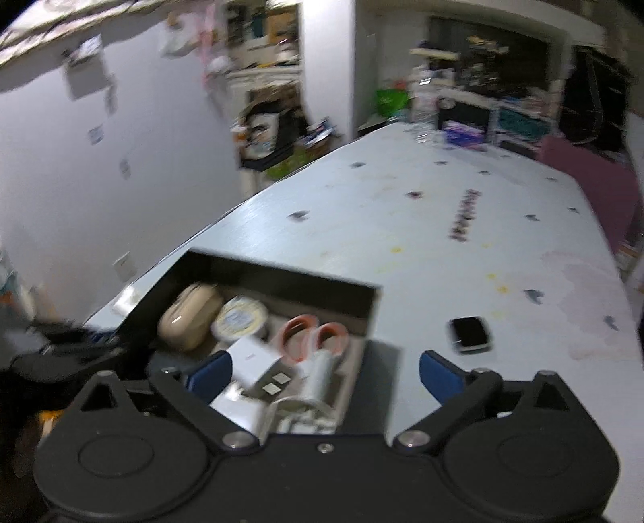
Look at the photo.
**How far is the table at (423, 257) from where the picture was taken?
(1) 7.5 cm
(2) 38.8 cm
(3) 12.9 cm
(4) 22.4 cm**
2

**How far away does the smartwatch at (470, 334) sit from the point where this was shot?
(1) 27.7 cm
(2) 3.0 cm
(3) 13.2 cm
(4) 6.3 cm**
1

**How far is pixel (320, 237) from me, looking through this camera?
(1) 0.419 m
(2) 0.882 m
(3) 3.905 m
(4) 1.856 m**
1

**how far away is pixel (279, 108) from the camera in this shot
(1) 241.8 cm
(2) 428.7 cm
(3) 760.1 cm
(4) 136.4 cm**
4

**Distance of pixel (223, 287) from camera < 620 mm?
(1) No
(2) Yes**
2

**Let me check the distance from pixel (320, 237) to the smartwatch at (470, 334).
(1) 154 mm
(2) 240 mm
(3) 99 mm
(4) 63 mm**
2

